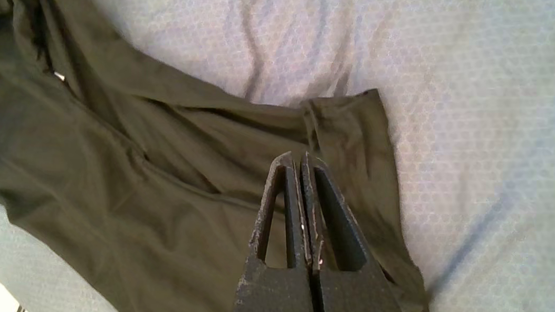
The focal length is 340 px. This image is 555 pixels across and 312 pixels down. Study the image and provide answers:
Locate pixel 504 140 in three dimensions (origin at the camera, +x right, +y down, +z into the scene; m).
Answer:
(0.165, -0.011, 0.250)

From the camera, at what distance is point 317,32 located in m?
0.29

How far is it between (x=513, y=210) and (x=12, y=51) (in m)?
0.51

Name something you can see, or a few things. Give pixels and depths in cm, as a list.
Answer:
- T-shirt (87,178): 32.7 cm

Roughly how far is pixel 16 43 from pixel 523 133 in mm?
494

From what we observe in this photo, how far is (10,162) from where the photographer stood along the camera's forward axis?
1.169ft

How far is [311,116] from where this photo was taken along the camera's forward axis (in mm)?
265

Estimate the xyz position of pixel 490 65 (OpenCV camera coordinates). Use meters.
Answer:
(0.159, -0.068, 0.257)

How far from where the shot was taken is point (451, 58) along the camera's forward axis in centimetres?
26.5

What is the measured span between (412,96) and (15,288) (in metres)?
0.45

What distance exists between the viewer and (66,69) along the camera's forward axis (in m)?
0.35

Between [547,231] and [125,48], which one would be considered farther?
[125,48]

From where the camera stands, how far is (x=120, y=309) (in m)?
0.31

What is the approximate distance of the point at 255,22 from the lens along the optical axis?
1.029 ft

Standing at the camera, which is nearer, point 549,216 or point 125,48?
point 549,216

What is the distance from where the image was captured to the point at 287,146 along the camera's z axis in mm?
283

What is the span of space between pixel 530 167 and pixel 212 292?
0.867 feet
